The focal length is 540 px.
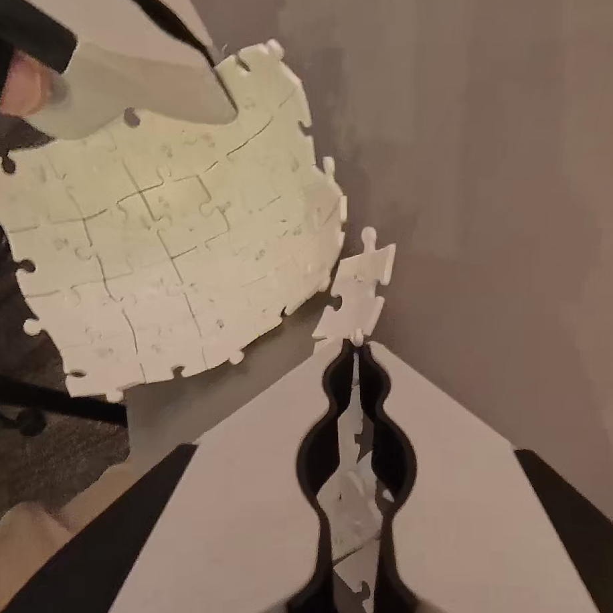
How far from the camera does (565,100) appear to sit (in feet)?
0.59

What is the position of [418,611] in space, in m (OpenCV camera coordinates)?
(0.014, 0.039, 0.062)

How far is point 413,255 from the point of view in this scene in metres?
0.19

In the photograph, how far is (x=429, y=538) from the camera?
0.07 m

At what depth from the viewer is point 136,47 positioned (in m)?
0.18

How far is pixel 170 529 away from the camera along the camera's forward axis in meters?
0.08

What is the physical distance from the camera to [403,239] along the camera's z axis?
0.642 ft

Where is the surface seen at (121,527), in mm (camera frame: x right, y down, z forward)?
(-27, 33, 77)

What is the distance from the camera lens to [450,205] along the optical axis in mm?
190

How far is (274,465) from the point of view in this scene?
8.8cm

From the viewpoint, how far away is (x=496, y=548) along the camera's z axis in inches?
2.75
